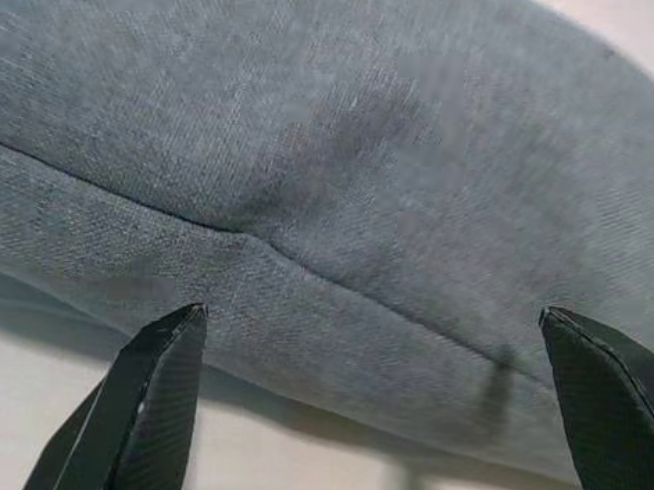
Input: what is distance of the surface at [429, 361] to the camera
I need it in m. Format: JSON
Output: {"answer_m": 0.130}
Input: How far do you reckon the surface at [346, 168] is from the surface at [367, 465] in m? Format: JSON
Output: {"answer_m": 0.105}
Input: Which is further off, the surface at [346, 168] or the surface at [367, 465]? Format: JSON
Output: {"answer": "surface at [367, 465]"}
Input: What's the length of the vector from the surface at [253, 174] to the surface at [296, 39] in m? Format: JSON
Output: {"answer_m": 0.031}
Input: How much distance separates the camera from the surface at [381, 82] in m? Format: JSON
Output: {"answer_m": 0.115}
Input: What distance separates the surface at [296, 39] from the camera in m? Format: JSON
Output: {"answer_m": 0.115}
